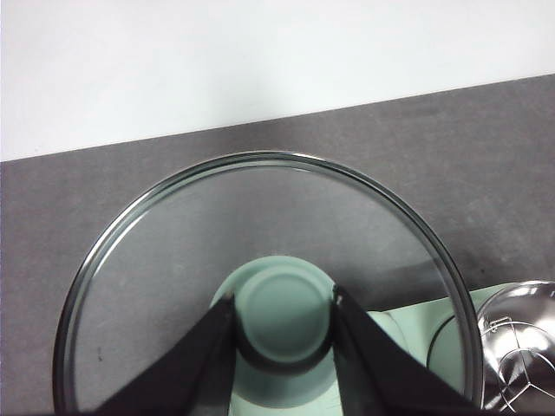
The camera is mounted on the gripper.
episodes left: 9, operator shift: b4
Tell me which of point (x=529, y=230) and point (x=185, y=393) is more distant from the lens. Point (x=529, y=230) is farther.
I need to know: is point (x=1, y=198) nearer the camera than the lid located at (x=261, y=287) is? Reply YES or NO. NO
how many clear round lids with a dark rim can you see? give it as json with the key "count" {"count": 1}
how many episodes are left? there are 9 episodes left.
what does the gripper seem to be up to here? it seems to be picking up or placing a clear round lid by its knob.
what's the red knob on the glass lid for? the knob on the lid is actually pale green, not red, and it looks like it's there for holding the lid.
